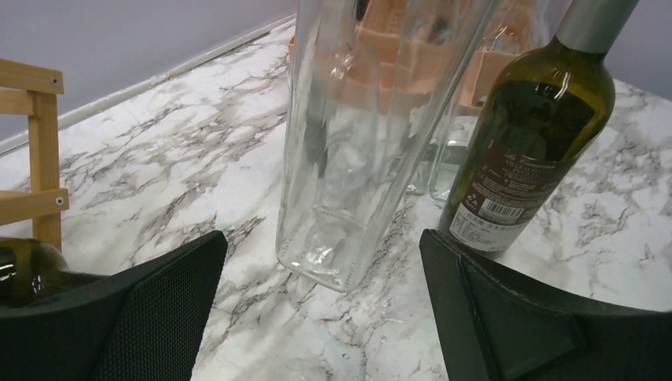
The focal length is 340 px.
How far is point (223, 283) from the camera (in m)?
0.34
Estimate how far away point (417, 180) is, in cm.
41.9
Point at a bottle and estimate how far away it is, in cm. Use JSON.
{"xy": [549, 103], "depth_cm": 20.5}
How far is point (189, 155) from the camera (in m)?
0.45
